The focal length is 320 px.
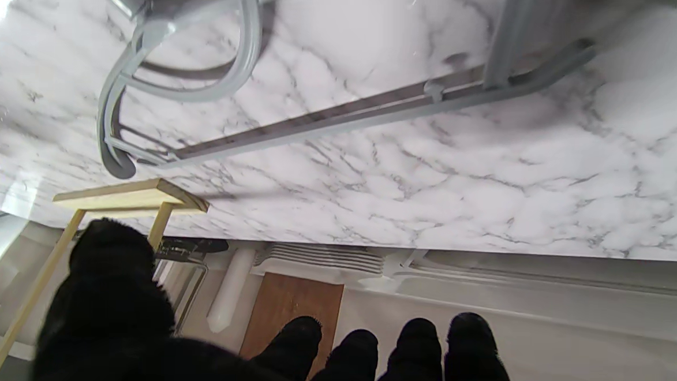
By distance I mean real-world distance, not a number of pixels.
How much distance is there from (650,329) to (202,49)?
50.3cm

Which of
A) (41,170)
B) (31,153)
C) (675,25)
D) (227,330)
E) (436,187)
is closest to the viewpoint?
(675,25)

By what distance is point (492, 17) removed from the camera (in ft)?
0.453

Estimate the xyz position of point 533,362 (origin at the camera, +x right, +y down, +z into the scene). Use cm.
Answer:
(22.7, 20.1, 36.5)

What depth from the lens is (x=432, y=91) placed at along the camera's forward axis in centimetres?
16.4

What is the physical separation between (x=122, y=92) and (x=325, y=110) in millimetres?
152

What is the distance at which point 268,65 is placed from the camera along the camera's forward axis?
7.17 inches

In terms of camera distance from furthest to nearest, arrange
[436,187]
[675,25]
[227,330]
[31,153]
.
[227,330] > [31,153] > [436,187] > [675,25]

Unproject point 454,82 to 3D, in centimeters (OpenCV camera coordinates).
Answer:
(6.1, -5.6, 17.2)

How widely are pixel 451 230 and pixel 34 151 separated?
507 millimetres

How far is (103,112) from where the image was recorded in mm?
245

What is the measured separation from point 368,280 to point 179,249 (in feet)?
1.548

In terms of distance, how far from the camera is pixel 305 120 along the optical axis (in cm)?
22.3

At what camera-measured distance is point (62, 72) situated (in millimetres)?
217

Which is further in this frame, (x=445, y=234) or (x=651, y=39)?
(x=445, y=234)

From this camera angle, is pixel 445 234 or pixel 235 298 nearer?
pixel 445 234

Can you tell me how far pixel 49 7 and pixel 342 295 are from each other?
0.447 meters

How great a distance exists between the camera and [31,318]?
2.368 ft

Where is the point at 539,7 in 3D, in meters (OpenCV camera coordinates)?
(0.080, -0.072, 0.132)

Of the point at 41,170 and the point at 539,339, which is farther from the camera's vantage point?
the point at 41,170

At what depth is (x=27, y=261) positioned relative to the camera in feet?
2.730

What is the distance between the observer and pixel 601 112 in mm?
175

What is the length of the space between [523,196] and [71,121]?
1.328 feet
